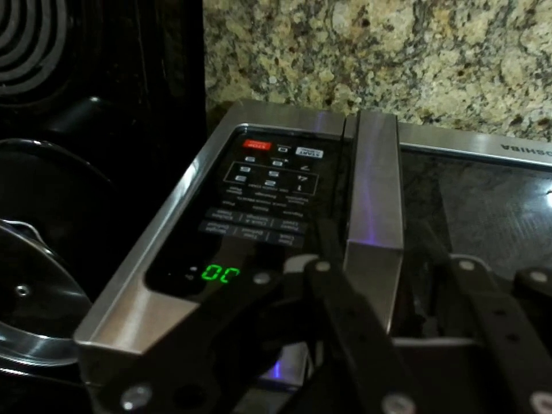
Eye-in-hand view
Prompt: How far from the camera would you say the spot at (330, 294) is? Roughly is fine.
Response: around 106 mm

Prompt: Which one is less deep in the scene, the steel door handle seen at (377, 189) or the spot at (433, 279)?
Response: the spot at (433, 279)

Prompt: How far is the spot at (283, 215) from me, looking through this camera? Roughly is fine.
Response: around 251 mm

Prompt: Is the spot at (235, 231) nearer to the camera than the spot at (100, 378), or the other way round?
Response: the spot at (100, 378)

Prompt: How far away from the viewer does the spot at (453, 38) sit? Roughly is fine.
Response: around 339 mm

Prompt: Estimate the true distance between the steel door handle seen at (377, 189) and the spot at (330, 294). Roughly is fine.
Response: around 112 mm

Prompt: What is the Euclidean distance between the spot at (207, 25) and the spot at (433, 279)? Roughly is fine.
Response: around 322 mm

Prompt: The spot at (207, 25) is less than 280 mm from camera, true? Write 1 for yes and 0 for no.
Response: 0

